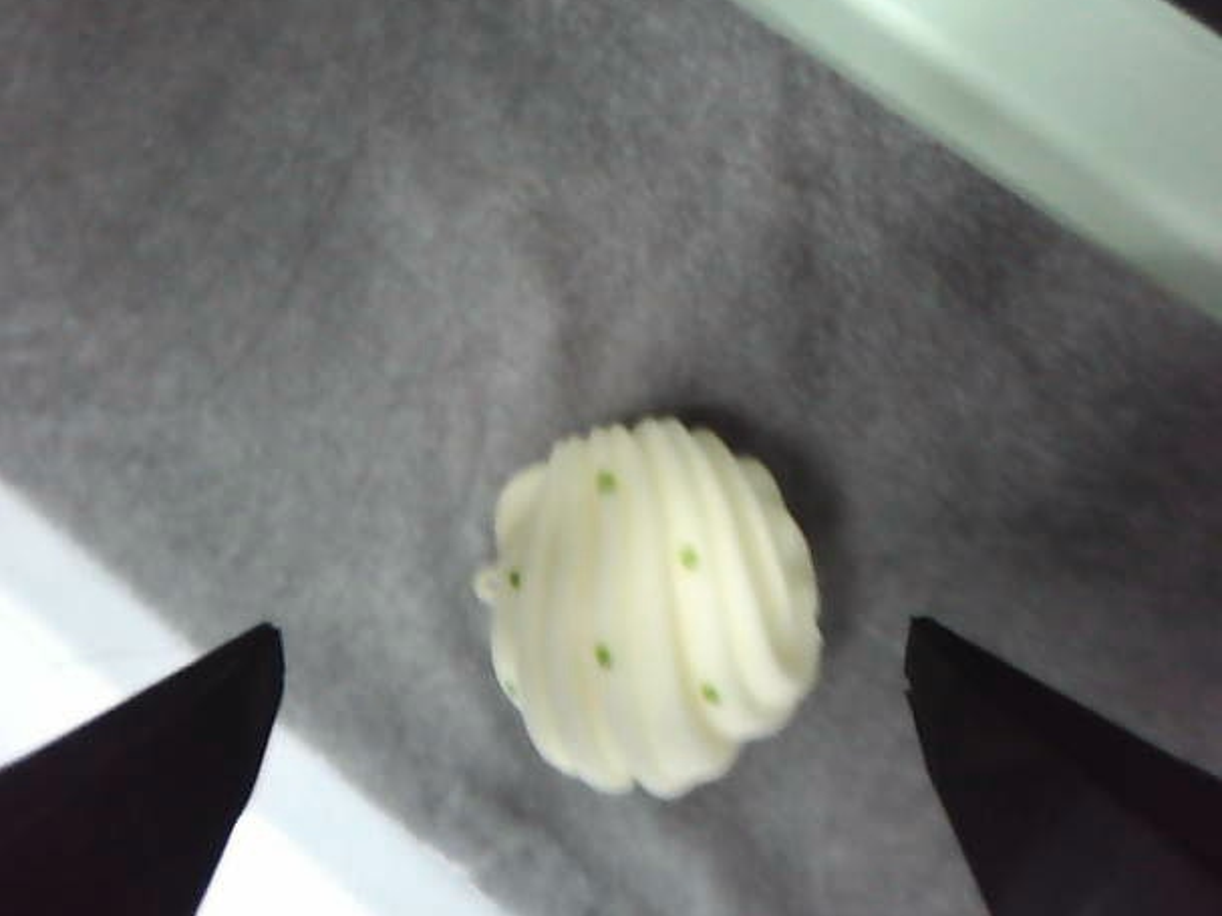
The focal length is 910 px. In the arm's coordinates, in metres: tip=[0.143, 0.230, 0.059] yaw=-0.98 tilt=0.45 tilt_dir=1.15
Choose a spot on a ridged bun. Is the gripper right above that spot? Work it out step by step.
Ridged bun: at (659, 602)
Spot straight below the gripper: (619, 634)
Offset right in the image: about 0.006 m
Offset up in the image: about 0.005 m
Image right, in the arm's axes = (cos(yaw), sin(yaw)) = (cos(-0.98), sin(-0.98)) = (0.557, -0.830)
Image up, in the arm's axes = (-sin(yaw), cos(yaw)) = (0.830, 0.557)
Move = offset right * image right + offset up * image up = 0.006 * (0.557, -0.830) + 0.005 * (0.830, 0.557) = (0.007, -0.002) m
Target = tip + move = (0.143, 0.230) + (0.007, -0.002) = (0.150, 0.228) m
Length of the move = sqrt(0.007^2 + (-0.002)^2) = 0.007 m
Lined up (within 0.02 m)? 0.007 < 0.02, so yes
